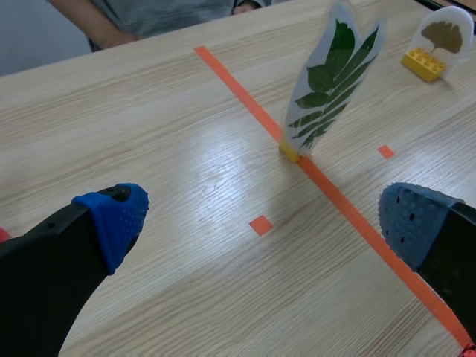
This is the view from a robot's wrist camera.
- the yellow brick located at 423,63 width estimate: 4.0 cm.
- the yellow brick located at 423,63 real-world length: 6.7 cm.
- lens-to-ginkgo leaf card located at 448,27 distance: 44.7 cm.
